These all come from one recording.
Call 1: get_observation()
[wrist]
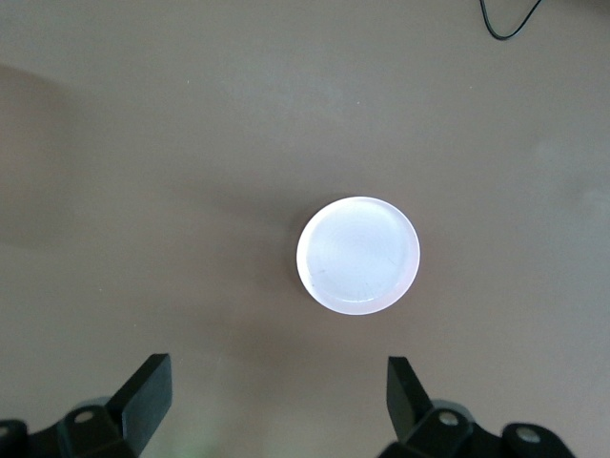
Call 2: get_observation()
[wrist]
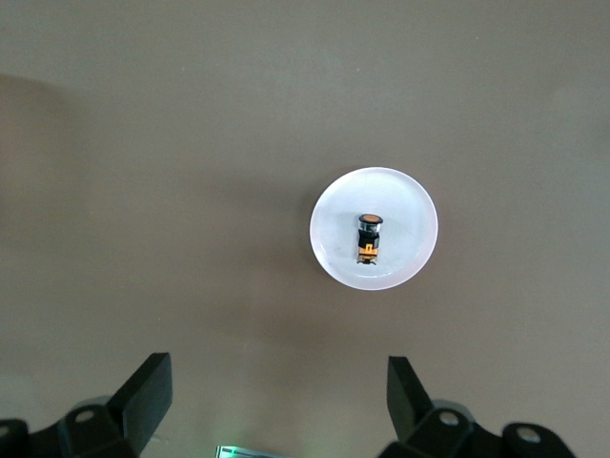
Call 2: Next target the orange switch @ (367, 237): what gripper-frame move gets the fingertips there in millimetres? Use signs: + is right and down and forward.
98, -9, 358

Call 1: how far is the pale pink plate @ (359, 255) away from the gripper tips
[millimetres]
413

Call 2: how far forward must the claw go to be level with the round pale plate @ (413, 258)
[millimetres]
388

